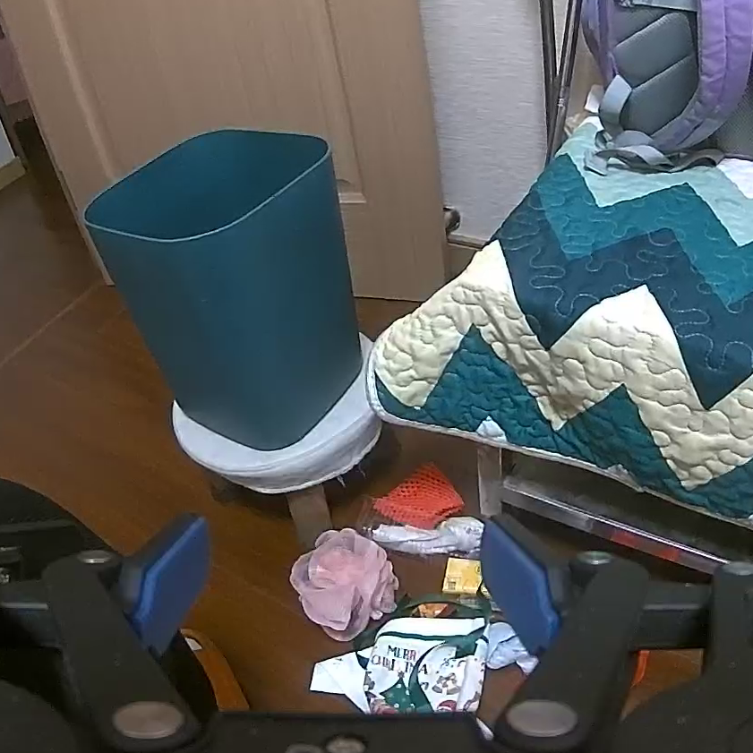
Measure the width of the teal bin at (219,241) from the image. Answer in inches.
10 inches
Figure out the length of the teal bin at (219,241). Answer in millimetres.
369 millimetres
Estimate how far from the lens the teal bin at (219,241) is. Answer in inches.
23 inches
